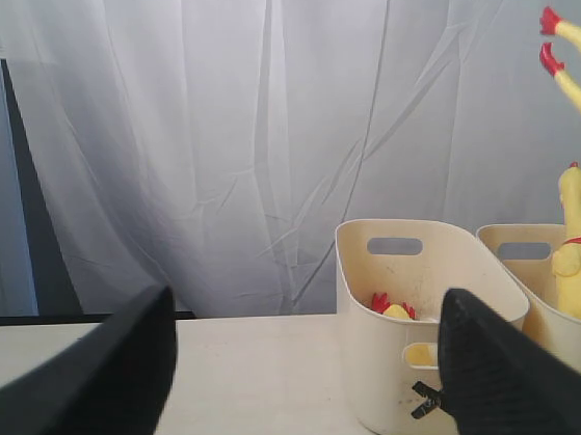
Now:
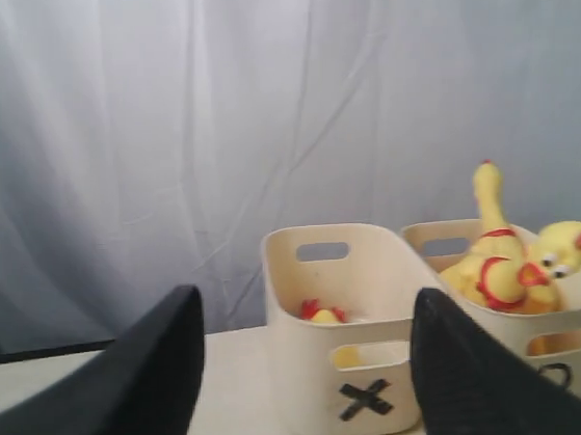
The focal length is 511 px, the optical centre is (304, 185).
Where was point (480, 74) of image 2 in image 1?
[573, 71]
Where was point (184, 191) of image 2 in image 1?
[258, 176]
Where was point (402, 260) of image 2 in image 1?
[478, 260]
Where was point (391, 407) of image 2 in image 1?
hidden
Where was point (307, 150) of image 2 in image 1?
[382, 142]
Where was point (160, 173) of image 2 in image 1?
[237, 158]
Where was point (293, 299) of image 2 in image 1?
[364, 290]
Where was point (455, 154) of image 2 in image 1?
[539, 154]
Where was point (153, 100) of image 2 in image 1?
[235, 85]
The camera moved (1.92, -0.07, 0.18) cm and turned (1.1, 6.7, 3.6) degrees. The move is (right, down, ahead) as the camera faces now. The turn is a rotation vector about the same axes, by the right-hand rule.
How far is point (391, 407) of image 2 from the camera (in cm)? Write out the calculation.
Same point in image 1: hidden, so can't triangulate
Depth ≈ 51.8 cm
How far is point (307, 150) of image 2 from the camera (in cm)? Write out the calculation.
Same point in image 1: (382, 142)
Lens distortion: small
With the camera's turn undone = (382, 142) rotated by (-1.1, -6.7, -3.6) degrees = (319, 149)
Shift in x = 319 - 307 = 12 px
Pixels from centre = 319 - 304 = 15 px
Depth = (focal length * move right - pixels from centre * move ahead) / shift = (511 * 1.92 - 15 * 0.18) / 12 = (981.12 - 2.7) / 12 = 978.42 / 12 = 81.5 cm
